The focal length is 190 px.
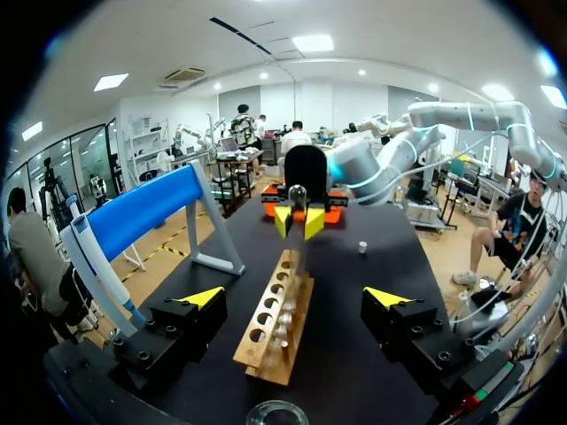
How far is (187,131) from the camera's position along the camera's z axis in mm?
2227

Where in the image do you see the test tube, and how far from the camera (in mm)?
(299,196), 210 mm

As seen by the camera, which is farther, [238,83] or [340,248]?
[238,83]

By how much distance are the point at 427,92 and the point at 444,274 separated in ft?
16.18

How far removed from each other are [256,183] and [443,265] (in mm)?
3263

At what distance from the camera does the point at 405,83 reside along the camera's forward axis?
3.10m

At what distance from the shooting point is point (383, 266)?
444 millimetres

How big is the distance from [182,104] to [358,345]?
19.441ft

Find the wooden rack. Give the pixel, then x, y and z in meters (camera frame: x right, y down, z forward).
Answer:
(275, 330), at (-0.025, 0.159, 0.241)

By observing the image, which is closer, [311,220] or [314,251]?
[311,220]

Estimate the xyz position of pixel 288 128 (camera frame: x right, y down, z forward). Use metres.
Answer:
(-0.117, -2.401, 4.447)

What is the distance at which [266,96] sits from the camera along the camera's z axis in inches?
186.19

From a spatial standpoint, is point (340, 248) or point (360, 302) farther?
point (340, 248)

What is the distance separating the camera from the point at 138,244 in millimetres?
1768

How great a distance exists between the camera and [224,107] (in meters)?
5.13

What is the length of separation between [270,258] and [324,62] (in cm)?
404.0

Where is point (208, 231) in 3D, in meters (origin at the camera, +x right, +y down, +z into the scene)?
(-0.987, 0.115, 2.053)

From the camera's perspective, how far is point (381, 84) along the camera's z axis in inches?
144.88

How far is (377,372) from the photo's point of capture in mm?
212
